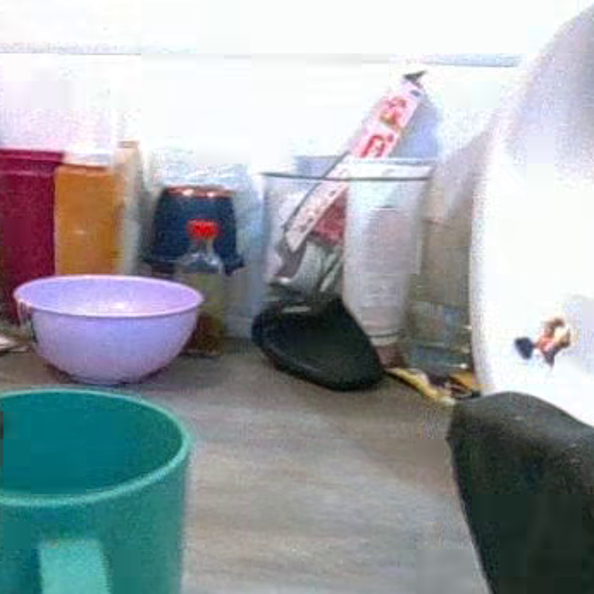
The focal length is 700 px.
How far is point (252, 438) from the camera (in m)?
0.434
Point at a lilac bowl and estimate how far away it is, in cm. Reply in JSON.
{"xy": [105, 329], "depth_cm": 47.4}
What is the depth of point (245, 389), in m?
0.521
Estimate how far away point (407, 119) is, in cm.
55.5
